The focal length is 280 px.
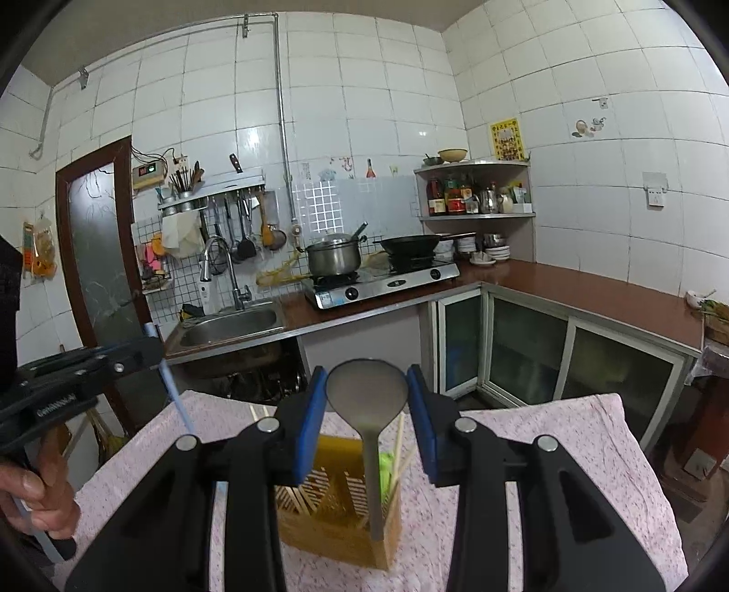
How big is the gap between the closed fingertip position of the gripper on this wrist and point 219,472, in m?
0.081

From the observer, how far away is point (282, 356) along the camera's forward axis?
116.0cm

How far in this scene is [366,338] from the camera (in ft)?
3.981

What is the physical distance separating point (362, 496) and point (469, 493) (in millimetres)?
297

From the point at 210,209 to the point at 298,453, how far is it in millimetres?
1518

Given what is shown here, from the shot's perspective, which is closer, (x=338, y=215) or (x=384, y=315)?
(x=384, y=315)

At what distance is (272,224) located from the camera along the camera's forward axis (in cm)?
139.3

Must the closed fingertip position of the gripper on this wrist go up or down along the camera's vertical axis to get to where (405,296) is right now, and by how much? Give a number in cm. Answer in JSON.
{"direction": "up", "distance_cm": 5.0}

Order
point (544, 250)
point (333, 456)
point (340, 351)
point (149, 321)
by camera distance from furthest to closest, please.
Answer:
1. point (544, 250)
2. point (149, 321)
3. point (340, 351)
4. point (333, 456)

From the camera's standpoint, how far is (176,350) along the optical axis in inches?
35.90

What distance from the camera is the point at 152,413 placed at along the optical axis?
139.9 centimetres

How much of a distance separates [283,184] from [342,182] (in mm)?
350

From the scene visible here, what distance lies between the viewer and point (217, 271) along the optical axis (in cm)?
134.1

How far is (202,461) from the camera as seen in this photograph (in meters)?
0.063

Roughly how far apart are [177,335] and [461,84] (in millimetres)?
2506

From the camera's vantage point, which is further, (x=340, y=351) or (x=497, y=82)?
(x=497, y=82)

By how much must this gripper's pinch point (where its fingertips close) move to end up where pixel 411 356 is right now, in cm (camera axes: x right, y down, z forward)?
(22.6, 24.2, 121.8)

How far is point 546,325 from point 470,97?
172.8cm

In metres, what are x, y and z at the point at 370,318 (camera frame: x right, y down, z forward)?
(0.023, 0.079, 1.201)

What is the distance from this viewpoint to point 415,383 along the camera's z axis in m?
0.109

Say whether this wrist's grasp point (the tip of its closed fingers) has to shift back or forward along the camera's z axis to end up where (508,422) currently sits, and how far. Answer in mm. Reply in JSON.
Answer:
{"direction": "forward", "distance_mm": 310}

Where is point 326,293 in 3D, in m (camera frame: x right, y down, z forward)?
(-0.156, -0.025, 1.121)

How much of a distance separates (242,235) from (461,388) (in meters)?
1.437

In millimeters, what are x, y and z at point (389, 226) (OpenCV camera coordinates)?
(154, -463, 1723)

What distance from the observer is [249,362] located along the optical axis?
1058mm

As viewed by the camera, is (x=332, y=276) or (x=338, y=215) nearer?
(x=332, y=276)

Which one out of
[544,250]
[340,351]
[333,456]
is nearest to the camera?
[333,456]
